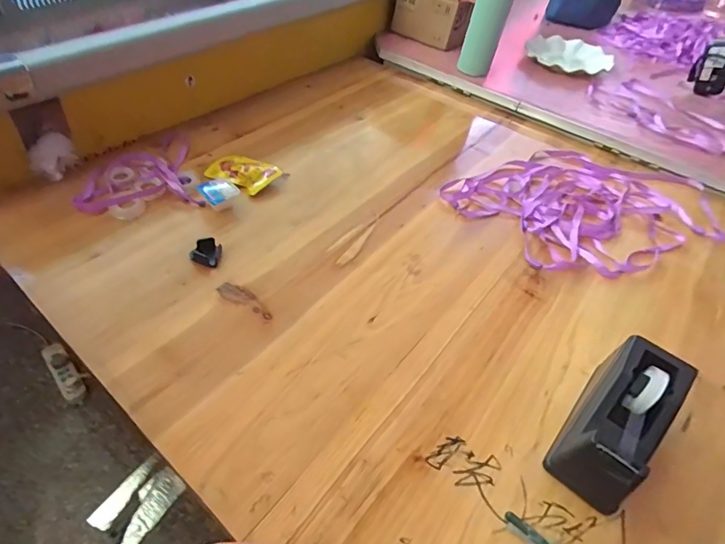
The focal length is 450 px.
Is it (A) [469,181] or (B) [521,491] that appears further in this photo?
(A) [469,181]

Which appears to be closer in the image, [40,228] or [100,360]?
[100,360]

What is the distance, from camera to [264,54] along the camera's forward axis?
32.72 inches

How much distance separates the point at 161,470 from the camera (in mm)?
1045

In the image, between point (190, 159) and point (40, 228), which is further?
point (190, 159)

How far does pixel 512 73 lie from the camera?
40.67 inches

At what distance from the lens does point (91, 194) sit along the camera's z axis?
581mm

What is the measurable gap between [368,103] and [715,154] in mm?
609

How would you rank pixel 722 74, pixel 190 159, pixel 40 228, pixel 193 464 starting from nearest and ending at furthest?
pixel 193 464, pixel 40 228, pixel 190 159, pixel 722 74

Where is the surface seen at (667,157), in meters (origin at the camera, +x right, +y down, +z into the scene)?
(0.524, -0.200, 0.859)

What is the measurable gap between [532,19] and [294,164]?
98.6 centimetres

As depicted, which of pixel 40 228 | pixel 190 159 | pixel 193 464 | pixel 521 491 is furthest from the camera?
pixel 190 159

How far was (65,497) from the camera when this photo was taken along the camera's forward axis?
0.991m

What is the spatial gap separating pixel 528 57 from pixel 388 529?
3.390ft

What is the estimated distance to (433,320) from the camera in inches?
20.91

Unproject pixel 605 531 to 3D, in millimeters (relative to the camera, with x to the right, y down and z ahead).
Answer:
(198, 215, 404)

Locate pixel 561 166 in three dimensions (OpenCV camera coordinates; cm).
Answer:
(32.7, -17.7, 80.1)

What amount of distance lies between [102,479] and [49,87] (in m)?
0.908

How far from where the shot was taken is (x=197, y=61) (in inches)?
29.04

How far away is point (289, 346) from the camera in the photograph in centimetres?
47.7

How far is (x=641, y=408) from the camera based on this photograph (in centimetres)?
41.6

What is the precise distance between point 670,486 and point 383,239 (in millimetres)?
381
